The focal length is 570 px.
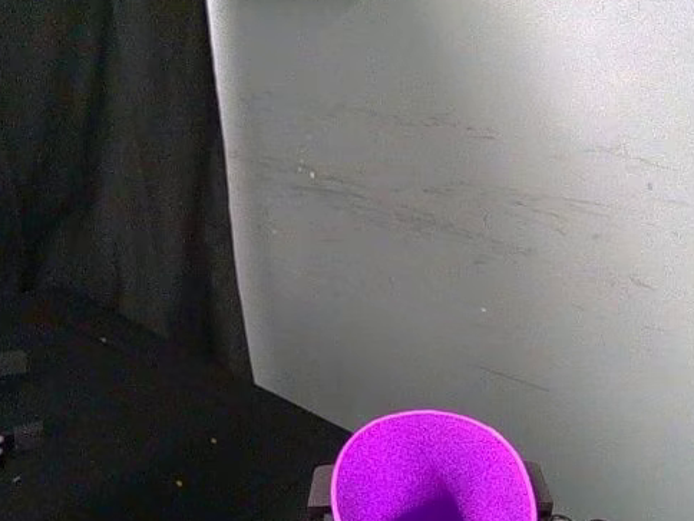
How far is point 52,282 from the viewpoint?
36.24 inches

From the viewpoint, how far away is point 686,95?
22.38 inches

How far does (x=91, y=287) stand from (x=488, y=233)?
0.646 m

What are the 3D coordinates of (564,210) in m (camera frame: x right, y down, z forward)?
(0.267, -0.062, 0.677)

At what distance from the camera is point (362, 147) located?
844mm

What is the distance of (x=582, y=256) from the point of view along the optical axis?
677 mm

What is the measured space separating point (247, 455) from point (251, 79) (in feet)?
2.097

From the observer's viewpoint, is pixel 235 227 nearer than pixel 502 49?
No

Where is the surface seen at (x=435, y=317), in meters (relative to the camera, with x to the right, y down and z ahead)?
(0.132, 0.086, 0.838)

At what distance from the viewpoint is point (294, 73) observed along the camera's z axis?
89.3 cm

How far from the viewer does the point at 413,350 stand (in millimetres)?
880

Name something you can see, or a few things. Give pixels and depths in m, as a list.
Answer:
- cup (430, 508): 0.163 m

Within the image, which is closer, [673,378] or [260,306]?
[673,378]

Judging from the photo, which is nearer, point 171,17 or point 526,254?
point 526,254

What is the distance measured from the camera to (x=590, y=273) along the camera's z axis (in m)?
0.676

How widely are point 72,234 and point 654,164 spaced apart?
838mm

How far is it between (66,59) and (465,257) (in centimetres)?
63.7

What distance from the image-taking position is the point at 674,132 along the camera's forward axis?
1.913 ft
